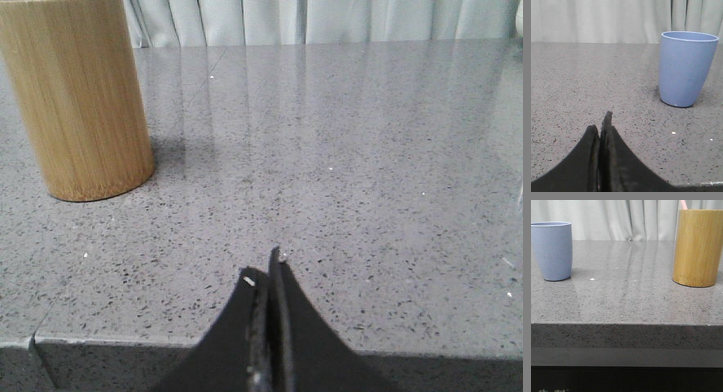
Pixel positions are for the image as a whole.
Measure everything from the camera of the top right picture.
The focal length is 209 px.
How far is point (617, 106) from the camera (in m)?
0.328
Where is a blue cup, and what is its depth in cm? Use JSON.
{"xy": [686, 67], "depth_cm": 29.2}
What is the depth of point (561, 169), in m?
0.073
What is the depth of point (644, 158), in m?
0.224
